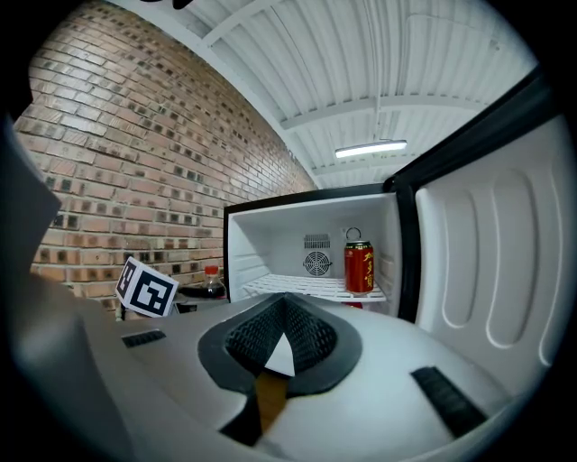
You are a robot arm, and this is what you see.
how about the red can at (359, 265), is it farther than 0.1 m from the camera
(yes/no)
yes
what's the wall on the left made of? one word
brick
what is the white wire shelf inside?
the open fridge
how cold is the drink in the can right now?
can't tell from the photo
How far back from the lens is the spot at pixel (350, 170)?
2.72 m
